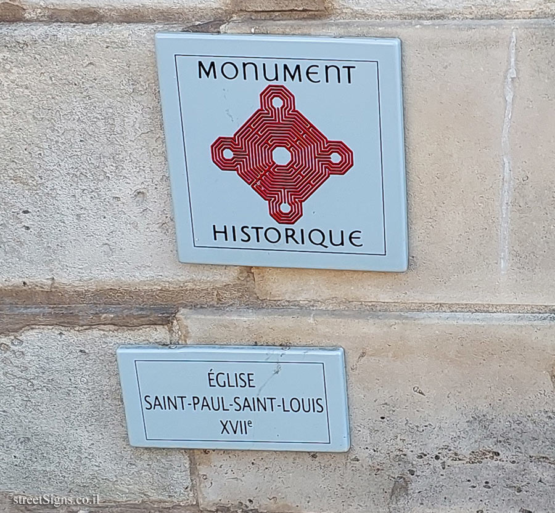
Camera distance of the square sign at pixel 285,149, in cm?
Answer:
roughly 160.6 cm
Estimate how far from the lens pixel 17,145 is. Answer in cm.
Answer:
roughly 166.7 cm
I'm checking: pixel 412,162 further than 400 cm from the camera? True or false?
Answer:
false
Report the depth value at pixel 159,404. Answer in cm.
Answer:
roughly 178.8 cm
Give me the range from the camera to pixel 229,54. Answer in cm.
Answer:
roughly 156.7 cm
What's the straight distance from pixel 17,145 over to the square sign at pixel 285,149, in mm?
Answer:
roughly 355 mm
